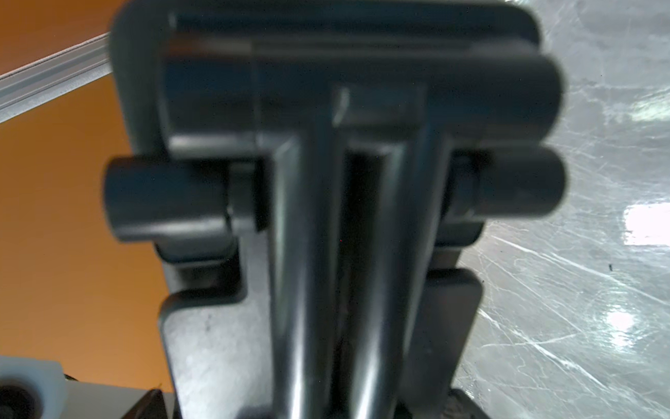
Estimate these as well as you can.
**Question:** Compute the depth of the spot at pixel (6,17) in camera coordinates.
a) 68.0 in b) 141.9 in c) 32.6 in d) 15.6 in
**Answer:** d) 15.6 in

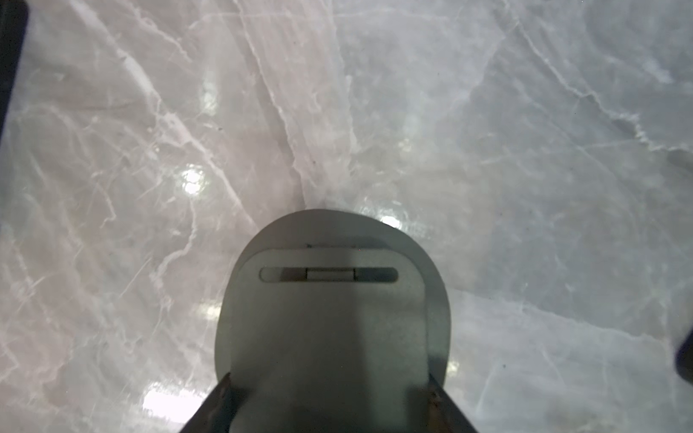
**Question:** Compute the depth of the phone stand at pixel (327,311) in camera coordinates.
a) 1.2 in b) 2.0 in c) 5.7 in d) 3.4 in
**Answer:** d) 3.4 in

